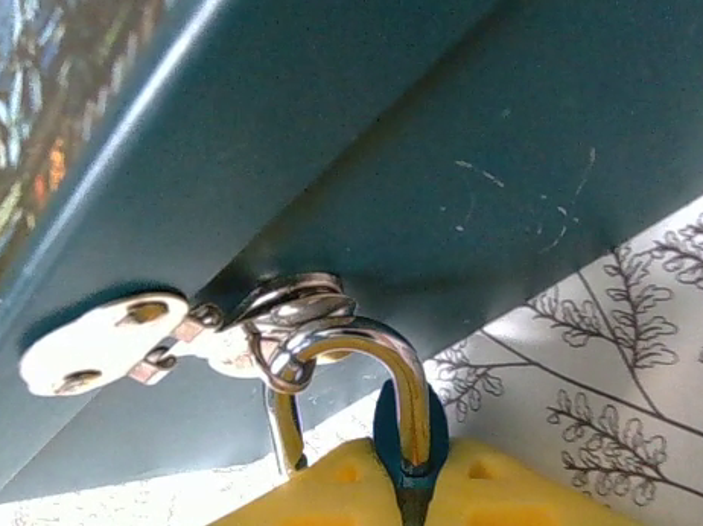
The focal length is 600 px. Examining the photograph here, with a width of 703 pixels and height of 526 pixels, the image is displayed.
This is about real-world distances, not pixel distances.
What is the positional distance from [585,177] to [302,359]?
43 millimetres

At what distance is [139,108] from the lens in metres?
0.04

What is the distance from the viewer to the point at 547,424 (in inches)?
3.65

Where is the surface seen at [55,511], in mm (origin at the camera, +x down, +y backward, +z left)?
(98, -245, 116)

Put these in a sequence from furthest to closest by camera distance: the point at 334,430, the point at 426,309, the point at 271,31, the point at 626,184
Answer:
the point at 334,430 → the point at 426,309 → the point at 626,184 → the point at 271,31

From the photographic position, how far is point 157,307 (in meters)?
0.06

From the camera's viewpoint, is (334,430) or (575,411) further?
(334,430)

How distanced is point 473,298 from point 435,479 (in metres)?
0.03

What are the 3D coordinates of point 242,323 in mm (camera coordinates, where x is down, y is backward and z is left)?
(7, -76, 13)

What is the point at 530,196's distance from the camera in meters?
0.07

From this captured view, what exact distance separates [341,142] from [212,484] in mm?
138

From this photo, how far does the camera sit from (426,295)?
8.9cm

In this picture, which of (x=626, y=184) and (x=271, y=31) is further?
(x=626, y=184)

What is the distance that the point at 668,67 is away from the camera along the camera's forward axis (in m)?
0.06

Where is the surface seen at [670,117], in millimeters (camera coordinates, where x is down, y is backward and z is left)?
(-16, -63, -36)

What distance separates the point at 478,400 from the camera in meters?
0.10

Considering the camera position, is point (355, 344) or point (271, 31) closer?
point (271, 31)

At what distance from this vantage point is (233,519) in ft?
0.23

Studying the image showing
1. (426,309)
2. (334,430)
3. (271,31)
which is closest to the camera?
(271,31)

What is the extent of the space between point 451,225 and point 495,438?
4.5 centimetres

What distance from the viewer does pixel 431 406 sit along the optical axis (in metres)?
0.09

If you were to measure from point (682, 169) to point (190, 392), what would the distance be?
0.08 m

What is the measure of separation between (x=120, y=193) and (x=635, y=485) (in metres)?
0.08
